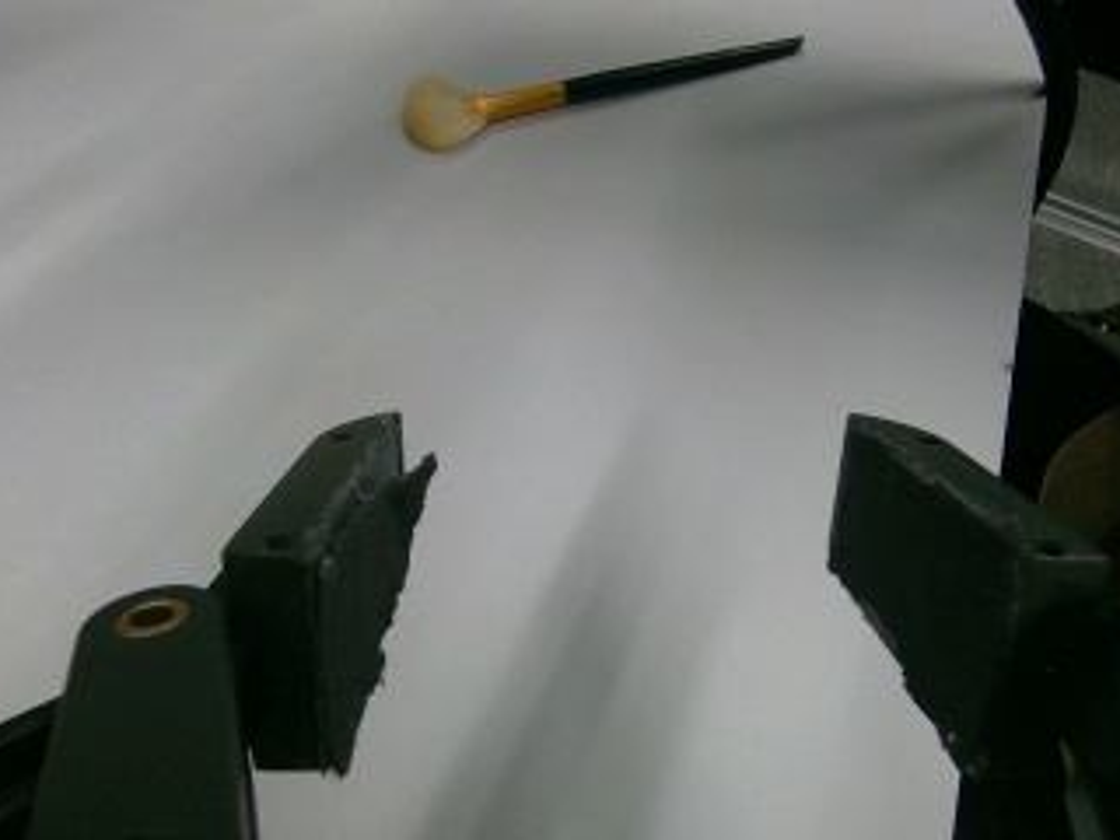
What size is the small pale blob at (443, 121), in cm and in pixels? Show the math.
Physical span ≈ 2.4 cm
Edge pixels: (411, 89), (463, 141)
Span in pixels = √((463 − 411)² + (141 − 89)²) = 74 px
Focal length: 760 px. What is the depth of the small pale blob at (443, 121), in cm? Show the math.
Depth = focal length × physical span / span in pixels = 760 × 2.4 / 74 = 24.6 cm
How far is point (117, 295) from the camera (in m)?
0.199
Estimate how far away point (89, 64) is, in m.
0.247
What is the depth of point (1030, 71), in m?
0.306
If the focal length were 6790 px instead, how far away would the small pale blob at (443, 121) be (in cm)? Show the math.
Depth = focal length × physical span / span in pixels = 6790 × 2.4 / 74 = 220.2 cm
